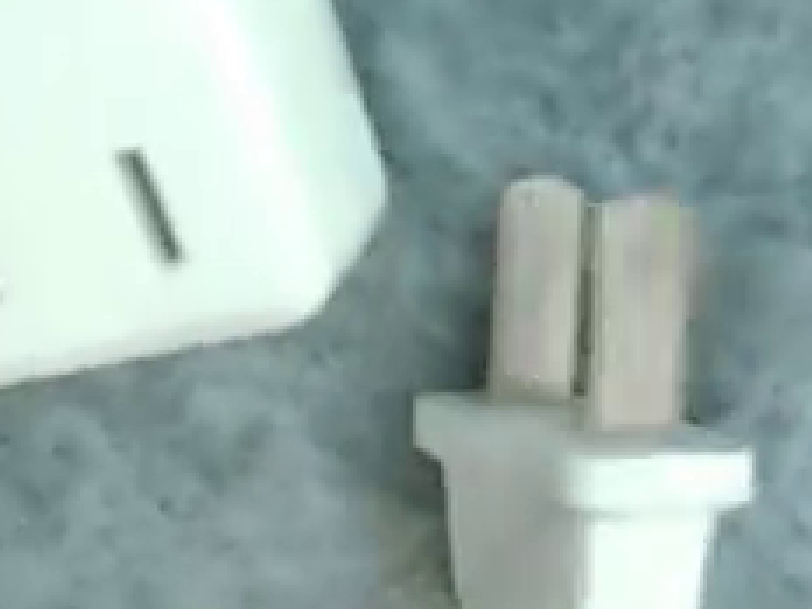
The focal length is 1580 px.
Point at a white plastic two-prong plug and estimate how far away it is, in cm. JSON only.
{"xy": [593, 495], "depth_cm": 11.5}
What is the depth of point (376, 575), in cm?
13.6
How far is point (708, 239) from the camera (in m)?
0.122
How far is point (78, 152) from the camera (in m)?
0.101
